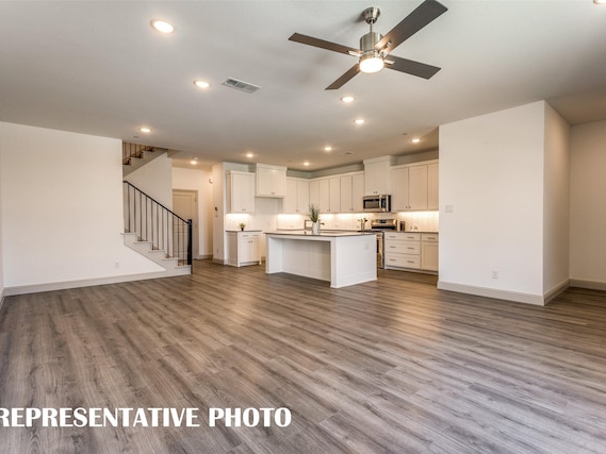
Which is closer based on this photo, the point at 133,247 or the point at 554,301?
the point at 554,301

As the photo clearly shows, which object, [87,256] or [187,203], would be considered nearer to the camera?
[87,256]

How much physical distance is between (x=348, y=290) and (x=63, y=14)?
15.4ft

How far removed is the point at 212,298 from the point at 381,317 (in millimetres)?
2643

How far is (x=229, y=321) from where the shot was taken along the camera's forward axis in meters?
3.65

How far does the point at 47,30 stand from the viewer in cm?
260

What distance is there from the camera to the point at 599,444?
1.57 m

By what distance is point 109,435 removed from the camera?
1.74 meters

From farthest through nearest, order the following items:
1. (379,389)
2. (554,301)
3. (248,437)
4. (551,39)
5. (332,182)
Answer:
(332,182), (554,301), (551,39), (379,389), (248,437)

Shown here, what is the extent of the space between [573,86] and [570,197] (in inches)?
102

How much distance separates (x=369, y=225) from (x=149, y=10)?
7.32 metres

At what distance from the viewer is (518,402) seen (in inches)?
77.2

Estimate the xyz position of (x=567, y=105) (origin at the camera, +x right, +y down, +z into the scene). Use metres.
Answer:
(3.85, -1.76, 4.29)

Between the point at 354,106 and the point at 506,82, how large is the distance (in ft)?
6.08

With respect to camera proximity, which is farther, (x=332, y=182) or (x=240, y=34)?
(x=332, y=182)

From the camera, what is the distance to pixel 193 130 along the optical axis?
214 inches

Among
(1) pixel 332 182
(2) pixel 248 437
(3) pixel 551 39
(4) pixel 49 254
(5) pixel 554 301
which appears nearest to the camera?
(2) pixel 248 437

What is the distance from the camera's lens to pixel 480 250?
472cm

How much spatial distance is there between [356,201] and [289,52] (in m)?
6.13

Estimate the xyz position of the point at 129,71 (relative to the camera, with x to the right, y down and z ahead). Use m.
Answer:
(-1.86, -1.67, 3.29)

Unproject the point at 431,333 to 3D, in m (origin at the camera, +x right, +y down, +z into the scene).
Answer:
(1.37, 1.13, 3.17)

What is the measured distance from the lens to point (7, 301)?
4.77 metres

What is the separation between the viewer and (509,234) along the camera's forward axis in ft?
14.5
